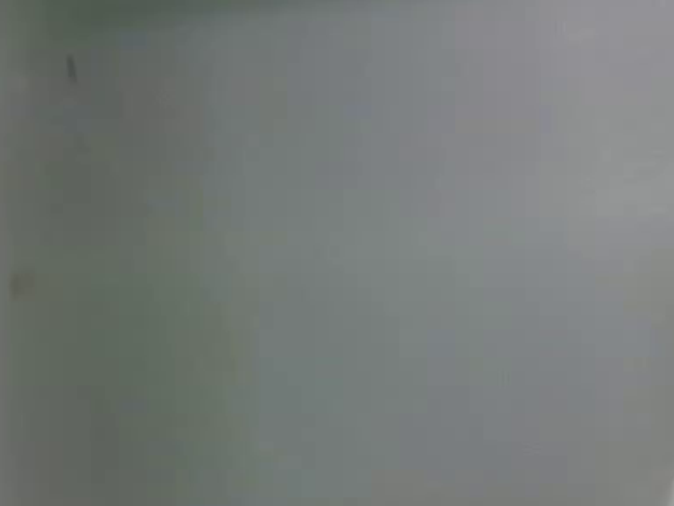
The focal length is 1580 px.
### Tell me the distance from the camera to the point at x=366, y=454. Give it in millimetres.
Estimated at 208 mm.

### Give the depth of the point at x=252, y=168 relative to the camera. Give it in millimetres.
The point at x=252, y=168 sits about 222 mm away.

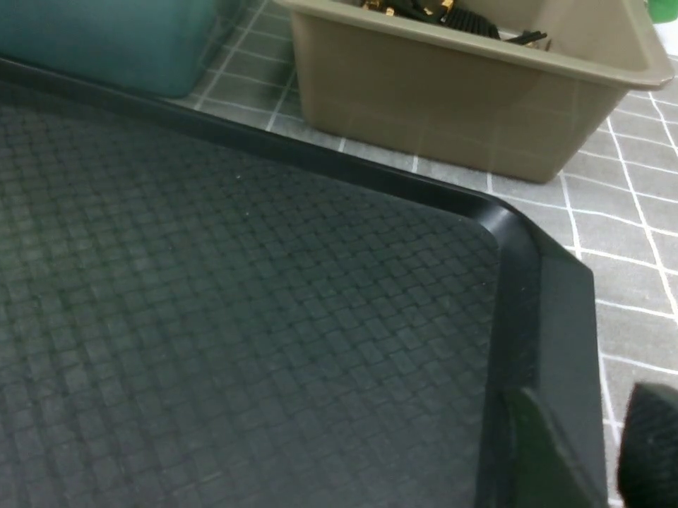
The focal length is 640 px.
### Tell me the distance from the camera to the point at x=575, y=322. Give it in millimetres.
Estimated at 272 mm.

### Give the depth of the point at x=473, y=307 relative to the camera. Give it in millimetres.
The point at x=473, y=307 sits about 300 mm away.

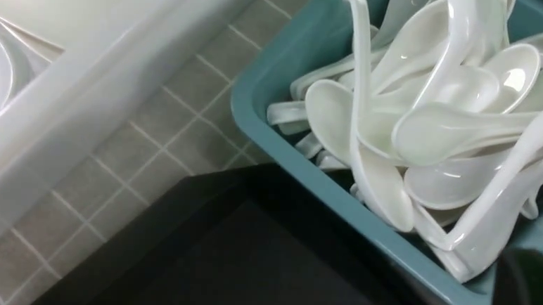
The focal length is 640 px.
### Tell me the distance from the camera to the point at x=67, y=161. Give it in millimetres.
Estimated at 475 mm.

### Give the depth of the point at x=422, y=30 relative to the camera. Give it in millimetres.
The point at x=422, y=30 sits about 443 mm away.

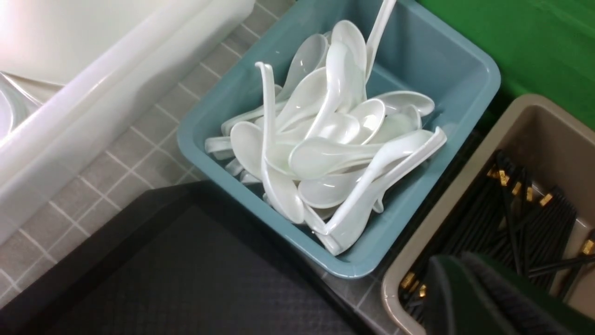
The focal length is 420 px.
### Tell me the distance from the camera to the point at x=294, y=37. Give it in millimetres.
Estimated at 470 mm.

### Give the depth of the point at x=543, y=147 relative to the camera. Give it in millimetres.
The point at x=543, y=147 sits about 498 mm away.

